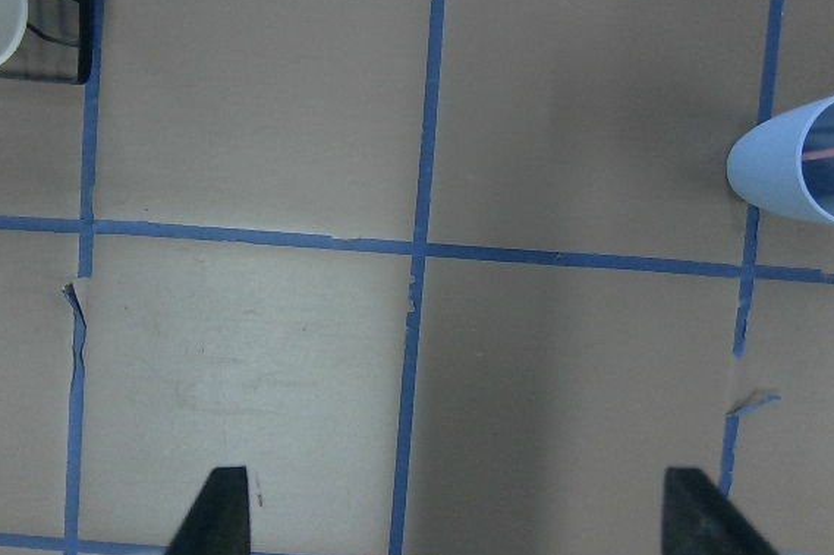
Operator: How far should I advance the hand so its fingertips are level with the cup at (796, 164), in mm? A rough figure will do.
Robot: 239 millimetres
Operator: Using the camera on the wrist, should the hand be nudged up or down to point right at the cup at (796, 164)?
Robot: up
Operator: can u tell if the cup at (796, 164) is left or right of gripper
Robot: right
